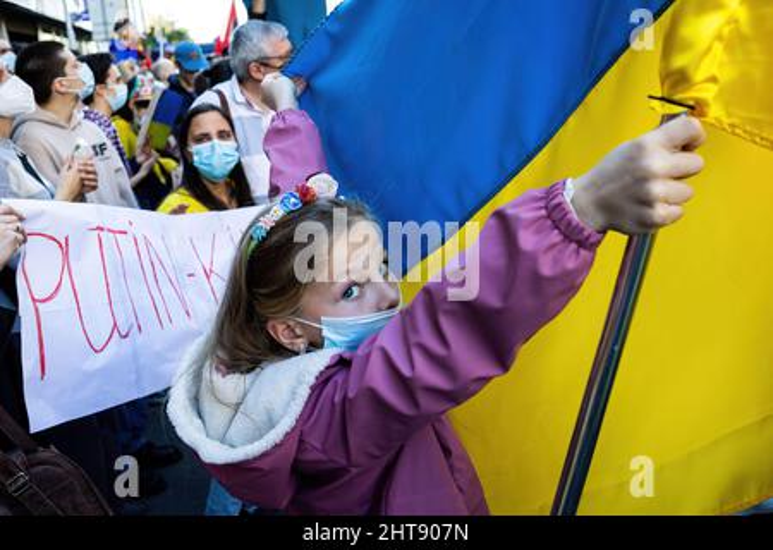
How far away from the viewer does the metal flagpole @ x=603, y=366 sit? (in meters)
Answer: 1.157 m
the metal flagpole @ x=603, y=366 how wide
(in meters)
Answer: 0.024 m
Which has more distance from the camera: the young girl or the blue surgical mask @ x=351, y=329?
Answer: the blue surgical mask
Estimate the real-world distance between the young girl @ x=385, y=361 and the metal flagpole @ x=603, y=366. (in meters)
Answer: 0.239 m
